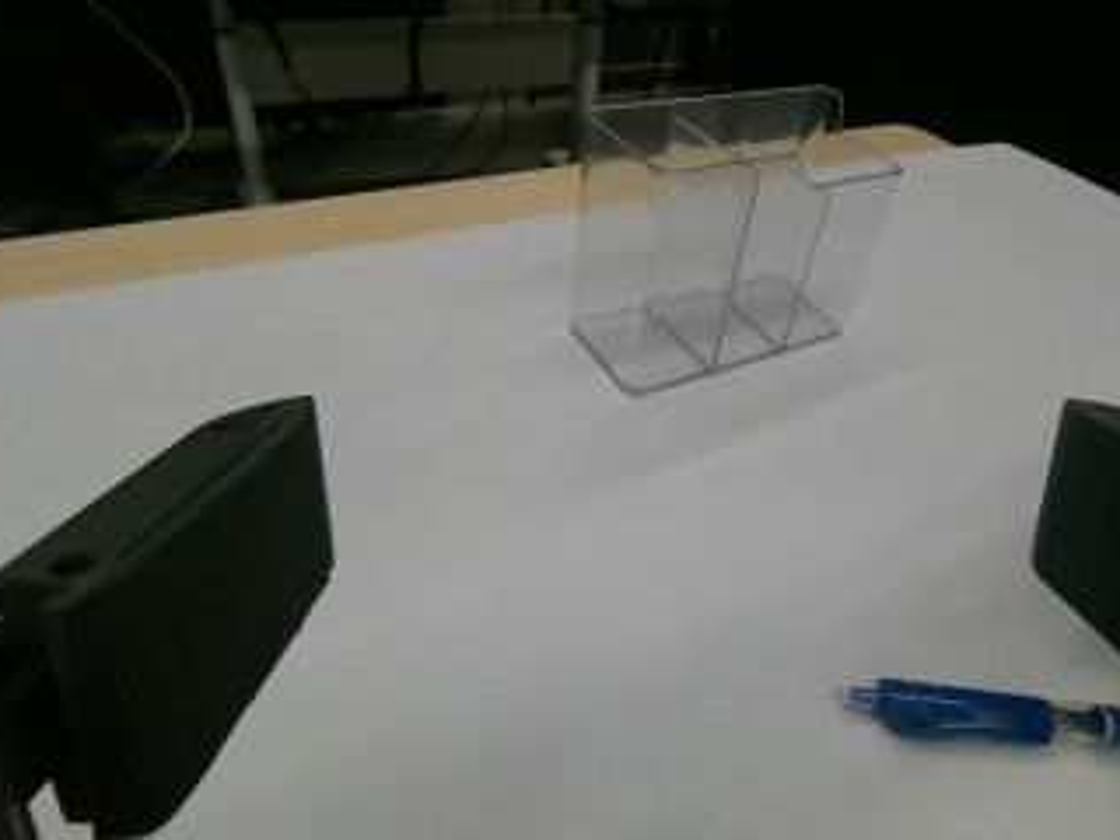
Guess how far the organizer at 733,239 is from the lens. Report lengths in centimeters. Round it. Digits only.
29
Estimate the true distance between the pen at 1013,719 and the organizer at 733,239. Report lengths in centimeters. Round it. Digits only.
19
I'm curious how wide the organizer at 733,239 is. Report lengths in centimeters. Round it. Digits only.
13
